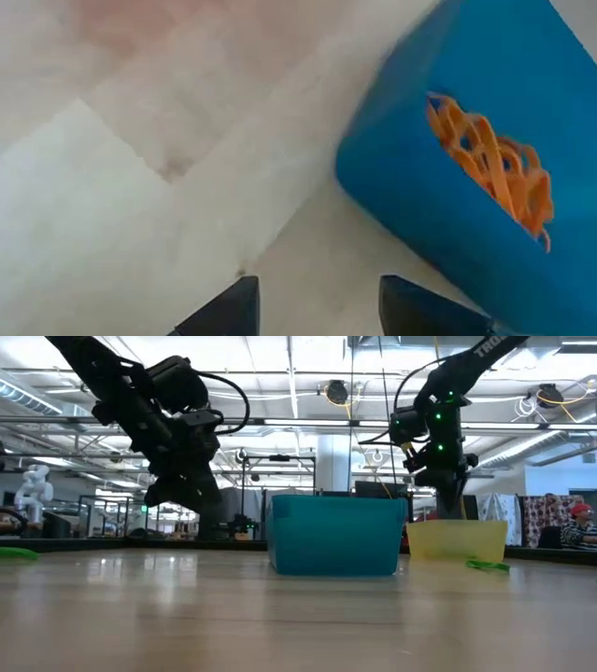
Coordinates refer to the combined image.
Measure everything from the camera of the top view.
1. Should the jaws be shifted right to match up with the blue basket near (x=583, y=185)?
yes
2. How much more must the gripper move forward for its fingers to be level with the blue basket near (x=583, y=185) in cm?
about 17.0cm
